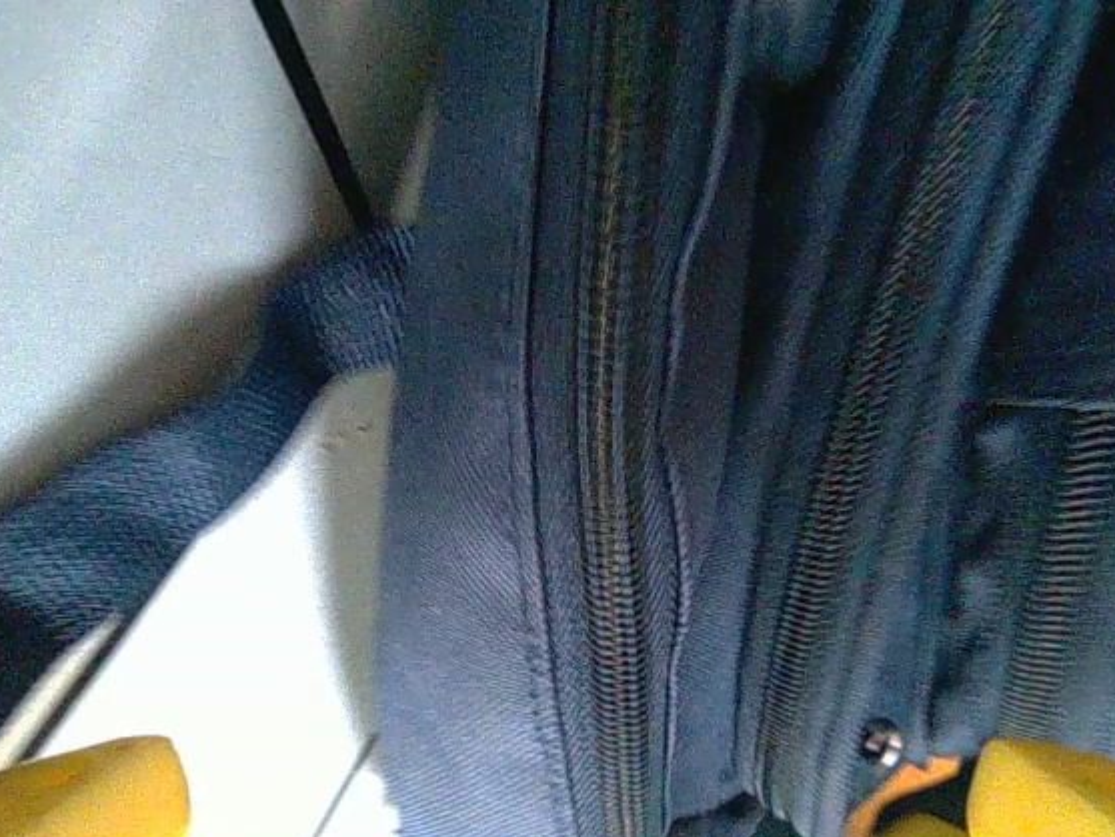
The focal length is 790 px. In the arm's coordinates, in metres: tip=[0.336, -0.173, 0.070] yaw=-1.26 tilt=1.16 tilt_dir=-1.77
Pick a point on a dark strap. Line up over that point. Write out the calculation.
Dark strap: pixel (187, 461)
Going straight down, the gripper lands at: (193, 581)
Offset right in the picture ≈ 0.008 m
Offset up in the picture ≈ 0.018 m
Picture right, in the arm's axes = (cos(yaw), sin(yaw)) = (cos(-1.26), sin(-1.26)) = (0.306, -0.952)
Picture up, in the arm's axes = (-sin(yaw), cos(yaw)) = (0.952, 0.306)
Move = offset right × picture right + offset up × picture up = 0.008 × (0.306, -0.952) + 0.018 × (0.952, 0.306) = (0.020, -0.002) m
Goal = tip + move = (0.336, -0.173) + (0.020, -0.002) = (0.356, -0.175) m
Length of the move = √(0.020² + (-0.002)²) = 0.02010 m
Lined up before the move (within 0.02 m)? 0.02010 ≥ 0.02, so no
